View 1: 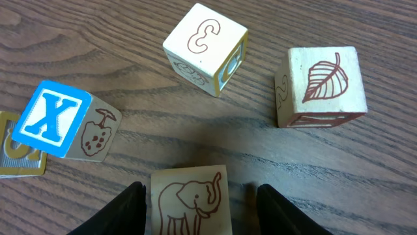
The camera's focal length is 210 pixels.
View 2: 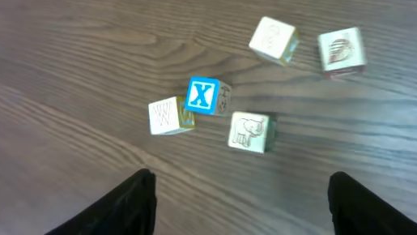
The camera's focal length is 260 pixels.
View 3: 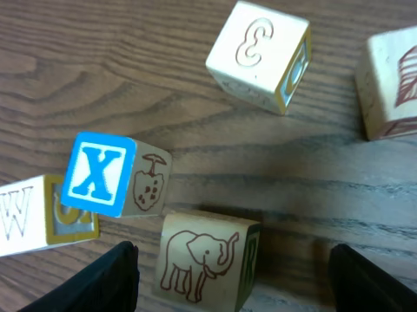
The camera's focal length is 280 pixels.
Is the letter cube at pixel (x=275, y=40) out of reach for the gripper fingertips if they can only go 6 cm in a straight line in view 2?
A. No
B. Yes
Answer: B
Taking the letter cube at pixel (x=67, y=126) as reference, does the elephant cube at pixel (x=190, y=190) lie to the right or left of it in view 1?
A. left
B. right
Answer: B
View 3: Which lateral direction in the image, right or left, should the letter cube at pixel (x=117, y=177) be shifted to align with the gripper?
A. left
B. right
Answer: B
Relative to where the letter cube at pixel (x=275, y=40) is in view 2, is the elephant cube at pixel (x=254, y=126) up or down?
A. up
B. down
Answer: B
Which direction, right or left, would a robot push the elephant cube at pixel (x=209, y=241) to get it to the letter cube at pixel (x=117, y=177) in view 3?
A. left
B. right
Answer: A
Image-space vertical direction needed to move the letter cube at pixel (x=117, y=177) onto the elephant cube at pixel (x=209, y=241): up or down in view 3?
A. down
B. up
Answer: A
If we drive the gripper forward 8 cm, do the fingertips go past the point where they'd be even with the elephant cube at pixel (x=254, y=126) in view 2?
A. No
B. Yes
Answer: A
